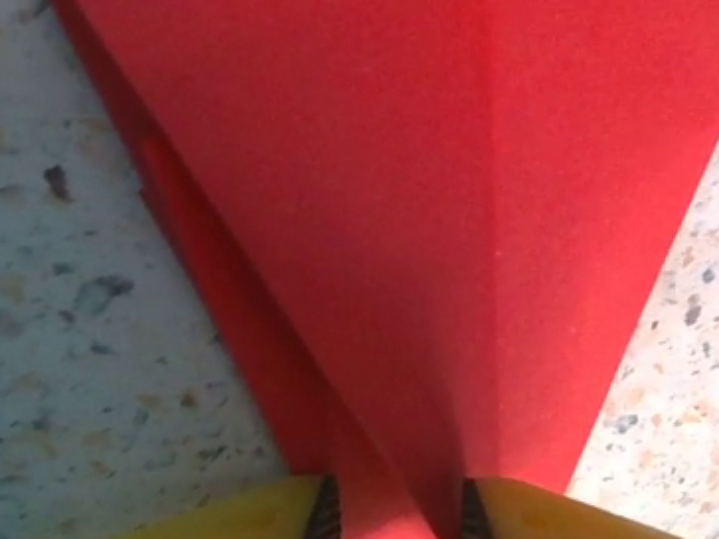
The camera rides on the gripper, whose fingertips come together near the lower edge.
What is the projected distance from the fingertips to the red paper seen at (x=417, y=20) along the approach direction?
Answer: 1.7 cm
Sideways and up-down adjustment to point the claw at the red paper seen at (x=417, y=20)?
1: right by 0.1 cm and up by 5.5 cm
2: right by 0.1 cm and down by 5.5 cm
Answer: 1
